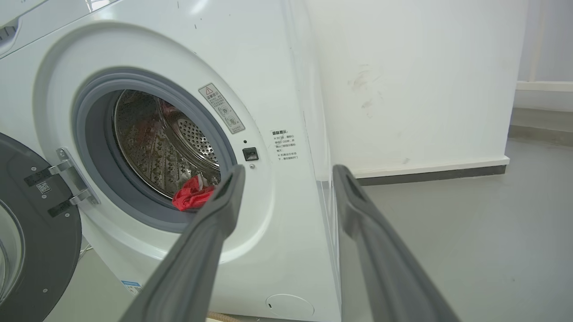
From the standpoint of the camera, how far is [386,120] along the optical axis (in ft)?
2.812

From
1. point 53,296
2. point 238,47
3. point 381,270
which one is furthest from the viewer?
point 53,296

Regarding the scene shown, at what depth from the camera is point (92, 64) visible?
0.341 meters

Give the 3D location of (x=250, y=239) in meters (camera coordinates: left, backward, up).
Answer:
(0.070, -0.449, -0.164)

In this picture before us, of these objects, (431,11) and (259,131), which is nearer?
(259,131)

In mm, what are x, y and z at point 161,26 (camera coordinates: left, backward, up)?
(156, -278, 169)

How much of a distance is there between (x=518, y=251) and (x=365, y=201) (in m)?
0.828

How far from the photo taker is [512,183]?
803 millimetres

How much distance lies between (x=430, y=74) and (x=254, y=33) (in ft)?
2.476

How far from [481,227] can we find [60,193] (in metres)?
1.124

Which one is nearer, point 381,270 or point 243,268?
point 381,270

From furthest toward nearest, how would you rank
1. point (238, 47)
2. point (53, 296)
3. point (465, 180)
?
point (465, 180) → point (53, 296) → point (238, 47)

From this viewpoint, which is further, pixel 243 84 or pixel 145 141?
pixel 145 141

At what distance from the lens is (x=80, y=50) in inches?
13.08

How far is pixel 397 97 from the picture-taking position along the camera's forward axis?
0.815 meters

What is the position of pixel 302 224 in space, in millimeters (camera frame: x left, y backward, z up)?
(-32, -386, -114)

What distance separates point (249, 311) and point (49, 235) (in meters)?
0.474

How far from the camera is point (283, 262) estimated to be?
44.4cm

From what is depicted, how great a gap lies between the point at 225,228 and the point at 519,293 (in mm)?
773

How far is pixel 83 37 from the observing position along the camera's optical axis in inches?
12.56

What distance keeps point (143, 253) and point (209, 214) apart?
58.0 cm

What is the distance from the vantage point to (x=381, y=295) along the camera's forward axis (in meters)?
0.062

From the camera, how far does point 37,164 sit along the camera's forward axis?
405mm
